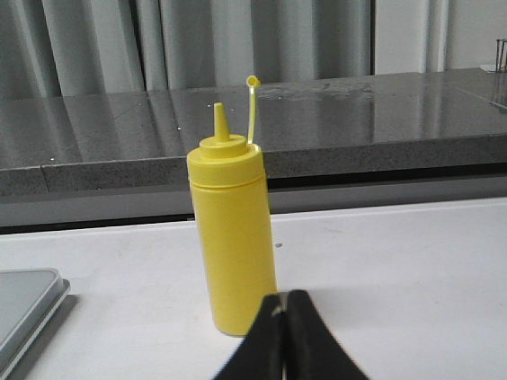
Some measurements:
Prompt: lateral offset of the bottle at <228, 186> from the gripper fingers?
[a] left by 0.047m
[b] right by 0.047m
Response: a

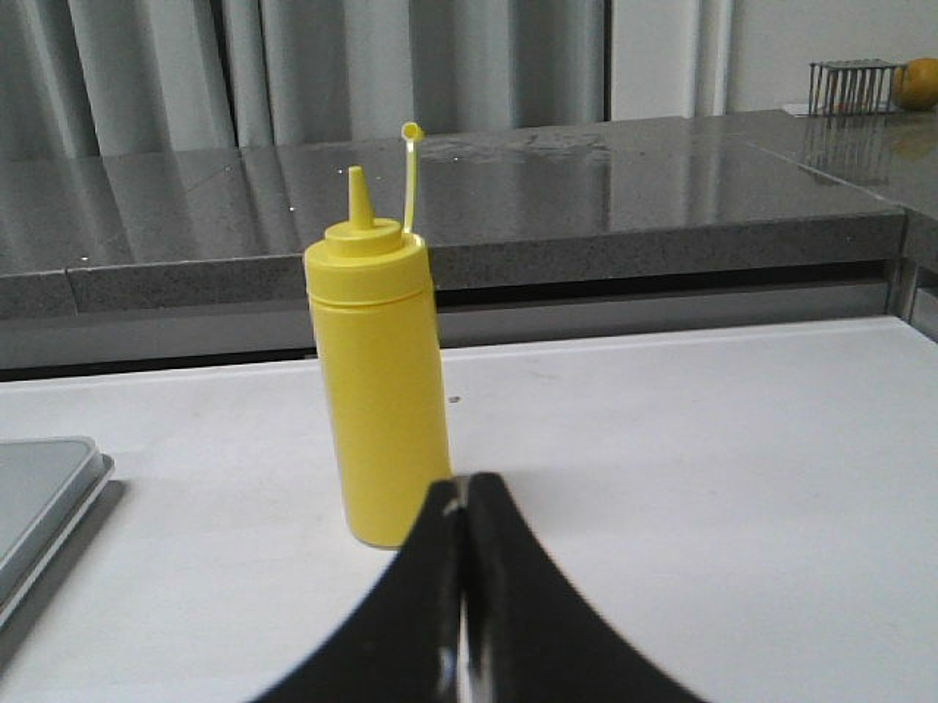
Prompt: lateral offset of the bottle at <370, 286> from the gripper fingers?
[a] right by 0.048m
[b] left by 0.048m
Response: b

